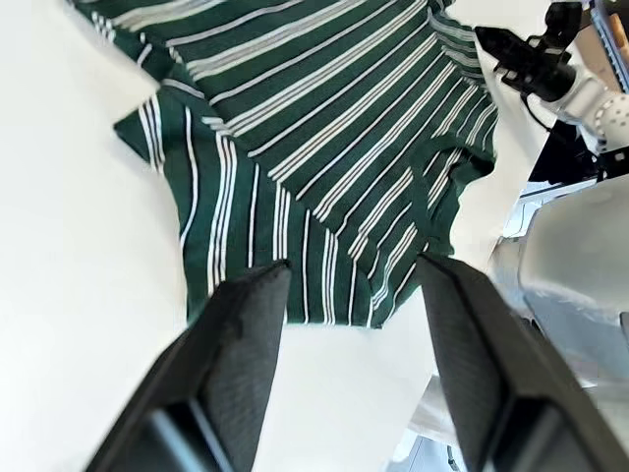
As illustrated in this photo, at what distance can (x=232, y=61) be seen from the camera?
8.18 inches

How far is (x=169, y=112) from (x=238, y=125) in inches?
1.67

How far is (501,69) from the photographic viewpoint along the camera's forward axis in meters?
0.434

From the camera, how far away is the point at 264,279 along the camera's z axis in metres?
0.079

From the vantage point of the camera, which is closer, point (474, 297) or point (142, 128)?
point (474, 297)

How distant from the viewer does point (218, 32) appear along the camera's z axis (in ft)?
0.670

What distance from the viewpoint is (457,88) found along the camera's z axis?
0.403 meters

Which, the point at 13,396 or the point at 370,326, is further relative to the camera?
the point at 370,326

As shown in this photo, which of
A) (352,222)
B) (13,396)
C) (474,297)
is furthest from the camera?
(352,222)

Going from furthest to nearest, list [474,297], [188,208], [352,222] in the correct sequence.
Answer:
[352,222], [188,208], [474,297]

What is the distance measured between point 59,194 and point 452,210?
1.135 ft

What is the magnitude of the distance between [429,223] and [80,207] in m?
0.294

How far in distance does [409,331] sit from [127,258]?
243 millimetres

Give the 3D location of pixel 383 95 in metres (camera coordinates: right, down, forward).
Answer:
(0.059, -0.163, 0.311)

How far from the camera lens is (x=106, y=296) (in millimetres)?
152

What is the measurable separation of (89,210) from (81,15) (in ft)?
0.357

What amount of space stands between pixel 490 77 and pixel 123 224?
20.74 inches

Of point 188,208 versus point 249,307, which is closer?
point 249,307

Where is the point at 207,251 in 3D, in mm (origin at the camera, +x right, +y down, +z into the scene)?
(-72, -1, 180)

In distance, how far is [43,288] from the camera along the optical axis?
5.47 inches

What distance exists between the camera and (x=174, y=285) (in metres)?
0.171

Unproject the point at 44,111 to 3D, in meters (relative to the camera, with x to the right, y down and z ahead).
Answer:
(-0.138, -0.069, 0.144)

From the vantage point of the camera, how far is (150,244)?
0.166 metres
